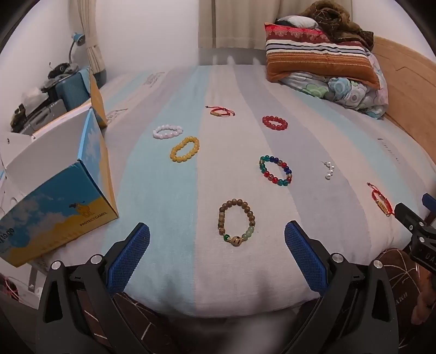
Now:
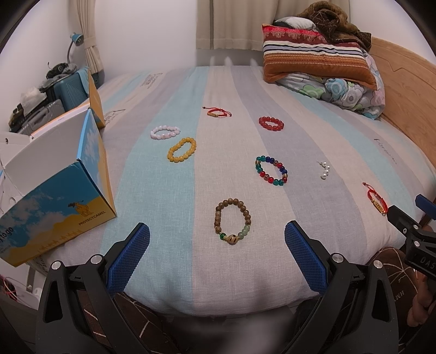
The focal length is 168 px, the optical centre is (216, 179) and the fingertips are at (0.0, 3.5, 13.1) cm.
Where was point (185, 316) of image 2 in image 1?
[187, 317]
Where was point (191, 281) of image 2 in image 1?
[193, 283]
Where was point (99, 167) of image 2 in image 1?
[101, 167]
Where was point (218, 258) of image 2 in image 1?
[221, 260]
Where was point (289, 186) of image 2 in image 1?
[294, 186]
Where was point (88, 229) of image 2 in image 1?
[89, 230]
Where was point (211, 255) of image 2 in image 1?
[214, 256]
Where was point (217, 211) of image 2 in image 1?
[220, 212]
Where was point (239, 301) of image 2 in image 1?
[241, 303]
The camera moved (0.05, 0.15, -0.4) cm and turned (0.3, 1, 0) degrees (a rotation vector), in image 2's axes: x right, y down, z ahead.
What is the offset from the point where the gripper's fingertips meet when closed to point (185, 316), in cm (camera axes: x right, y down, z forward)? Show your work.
Match in image 1: (187, 317)
Lens distortion: too large to triangulate
Depth by eye ≈ 16.2 cm
Right of the camera ≈ -4.0 cm
Down from the camera ≈ 18.0 cm
From the fingertips = (right, down, depth) − fingertips = (-4.0, 18.0, 16.2) − (0.0, 3.5, 13.1) = (-4.0, 14.5, 3.1) cm
Would closing now pinch that exact spot? no
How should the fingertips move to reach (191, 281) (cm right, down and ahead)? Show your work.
Match in image 1: (193, 283)
Lens distortion: too large to triangulate
Depth by eye ≈ 17.0 cm
Right of the camera ≈ -3.0 cm
Down from the camera ≈ 12.1 cm
From the fingertips = (right, down, depth) − fingertips = (-3.0, 12.1, 17.0) − (0.0, 3.5, 13.1) = (-3.0, 8.6, 3.9) cm
Would closing now pinch that exact spot? no
